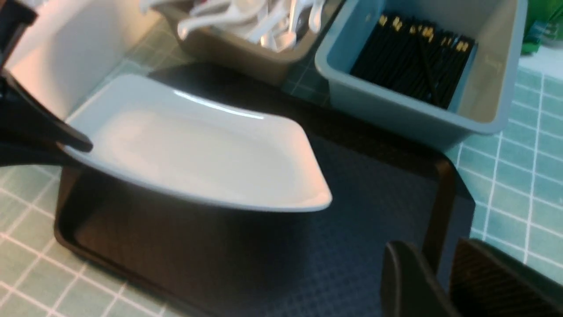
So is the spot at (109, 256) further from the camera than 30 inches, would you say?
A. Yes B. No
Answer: B
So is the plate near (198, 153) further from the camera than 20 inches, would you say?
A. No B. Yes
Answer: A
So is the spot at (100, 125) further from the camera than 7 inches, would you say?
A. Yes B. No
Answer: A
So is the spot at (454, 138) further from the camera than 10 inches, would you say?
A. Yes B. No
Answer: A
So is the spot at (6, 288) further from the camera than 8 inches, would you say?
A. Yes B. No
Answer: A
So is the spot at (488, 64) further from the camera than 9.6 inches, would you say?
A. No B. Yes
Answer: B
